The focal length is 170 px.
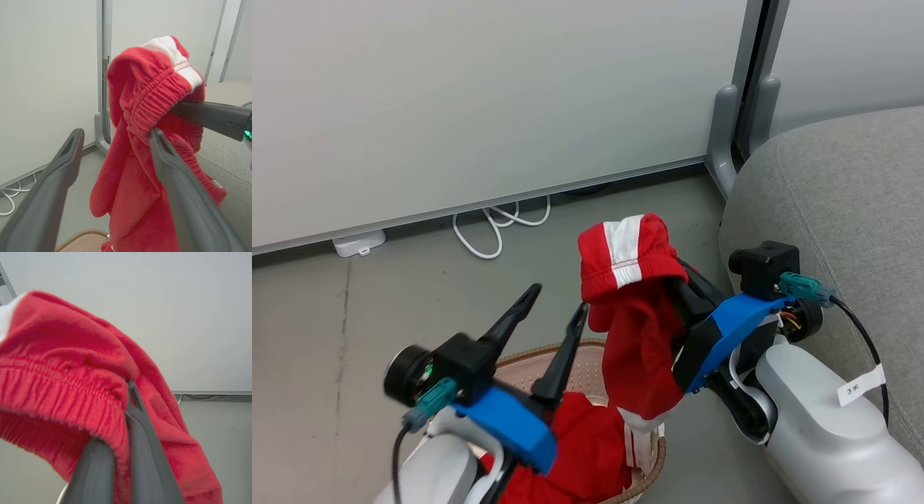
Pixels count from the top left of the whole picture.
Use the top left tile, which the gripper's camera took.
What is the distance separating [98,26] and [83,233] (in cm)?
71.1

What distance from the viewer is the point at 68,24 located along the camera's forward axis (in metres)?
0.584

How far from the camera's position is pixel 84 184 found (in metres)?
0.756

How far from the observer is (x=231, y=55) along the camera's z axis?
129.1 centimetres

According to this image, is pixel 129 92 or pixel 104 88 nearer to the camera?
pixel 129 92

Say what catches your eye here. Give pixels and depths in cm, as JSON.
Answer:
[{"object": "hanging cloth", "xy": [142, 105], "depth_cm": 9.9}]

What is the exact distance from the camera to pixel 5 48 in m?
0.482

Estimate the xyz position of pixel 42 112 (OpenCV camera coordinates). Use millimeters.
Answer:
(-316, -50, 640)

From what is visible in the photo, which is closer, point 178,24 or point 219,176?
point 219,176

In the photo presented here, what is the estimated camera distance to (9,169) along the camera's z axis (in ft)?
2.056

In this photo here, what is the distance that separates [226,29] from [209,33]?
13.6cm

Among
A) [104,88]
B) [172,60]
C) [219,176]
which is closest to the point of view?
[172,60]

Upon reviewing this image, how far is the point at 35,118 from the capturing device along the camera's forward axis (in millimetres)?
626

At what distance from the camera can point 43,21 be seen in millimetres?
525

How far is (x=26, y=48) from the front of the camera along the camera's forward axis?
1.712ft

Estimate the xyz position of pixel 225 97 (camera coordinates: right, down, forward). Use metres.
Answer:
(0.417, -0.118, 0.717)

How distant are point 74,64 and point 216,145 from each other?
562 millimetres

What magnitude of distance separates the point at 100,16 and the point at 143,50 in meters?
0.693
